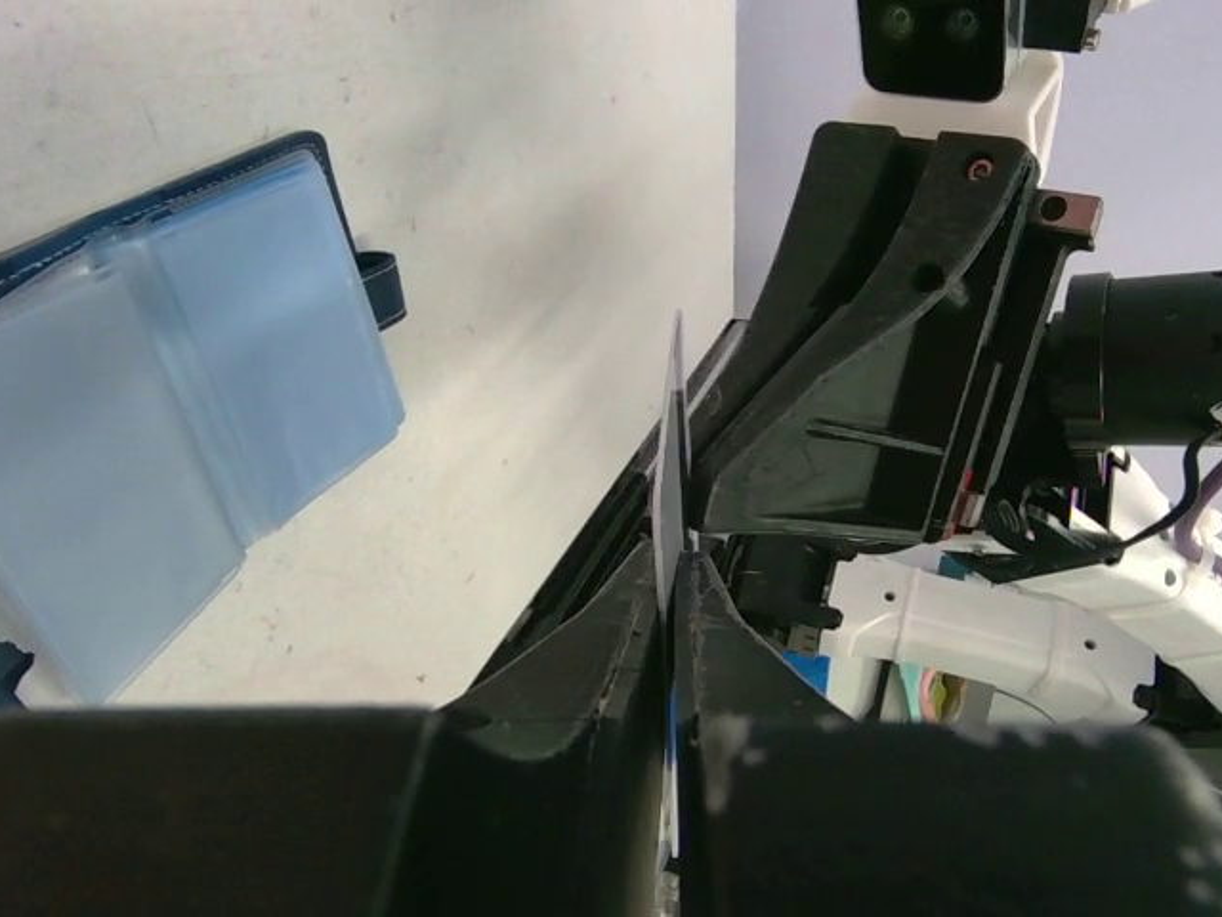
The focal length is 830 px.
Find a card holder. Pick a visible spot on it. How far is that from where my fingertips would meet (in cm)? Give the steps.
Where the fingertips would meet: at (673, 563), depth ≈ 14.9 cm
Card holder: at (136, 411), depth ≈ 20.1 cm
Ahead = object depth - fingertip depth = 20.1 - 14.9 = 5.2 cm
Right of the fingertips ≈ -13.4 cm
Down from the fingertips ≈ -3.1 cm
Straight-line distance = √(ahead² + right² + down²) = √(5.2² + (-13.4)² + (-3.1)²) = 14.7 cm
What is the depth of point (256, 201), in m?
0.223
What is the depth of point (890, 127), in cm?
20.5
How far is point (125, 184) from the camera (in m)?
0.200
